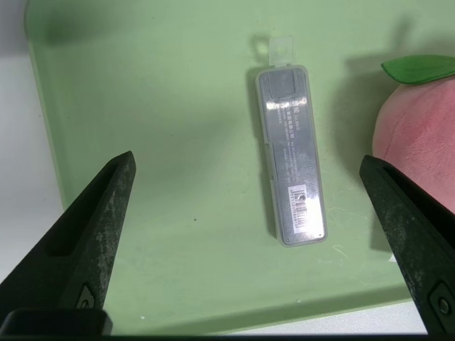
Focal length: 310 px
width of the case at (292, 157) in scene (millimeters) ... 35
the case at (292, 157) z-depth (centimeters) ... 21.2
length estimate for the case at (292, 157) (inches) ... 4.9
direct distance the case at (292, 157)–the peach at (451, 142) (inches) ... 3.5
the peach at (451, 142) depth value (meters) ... 0.157
